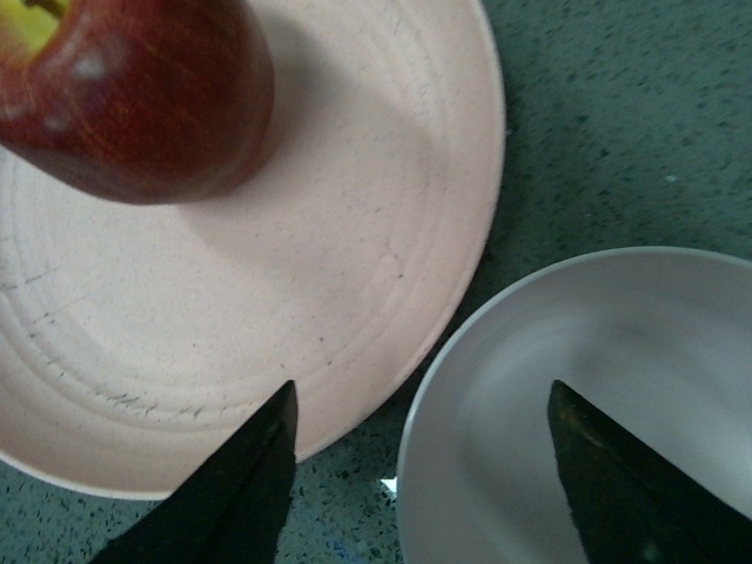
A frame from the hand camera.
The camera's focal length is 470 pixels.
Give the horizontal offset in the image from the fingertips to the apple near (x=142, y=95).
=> 6.4 cm left to line up with the apple near (x=142, y=95).
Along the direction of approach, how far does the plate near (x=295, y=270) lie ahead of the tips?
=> Approx. 7.4 cm.
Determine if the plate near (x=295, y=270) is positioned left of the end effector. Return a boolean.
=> true
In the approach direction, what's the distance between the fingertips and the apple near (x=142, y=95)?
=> Roughly 4.3 cm ahead of the tips.
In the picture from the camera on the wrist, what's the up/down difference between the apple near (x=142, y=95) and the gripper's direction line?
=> Approximately 5.4 cm up.
